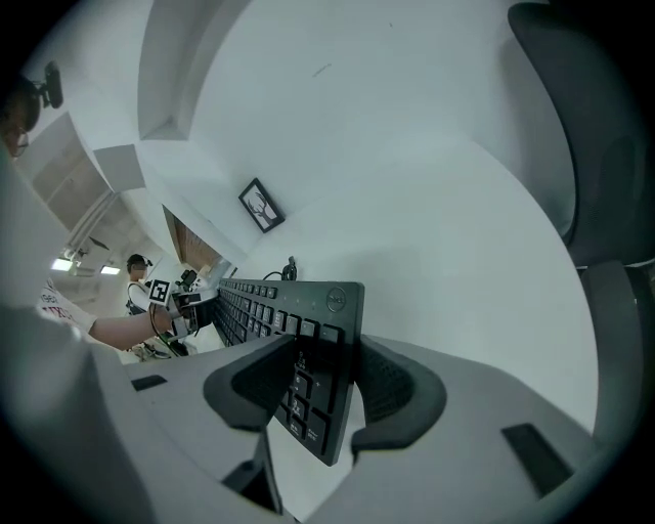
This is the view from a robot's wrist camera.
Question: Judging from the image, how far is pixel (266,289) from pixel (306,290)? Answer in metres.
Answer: 0.052

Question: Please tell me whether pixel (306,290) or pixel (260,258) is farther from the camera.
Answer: pixel (260,258)

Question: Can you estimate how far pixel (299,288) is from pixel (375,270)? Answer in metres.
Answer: 0.130

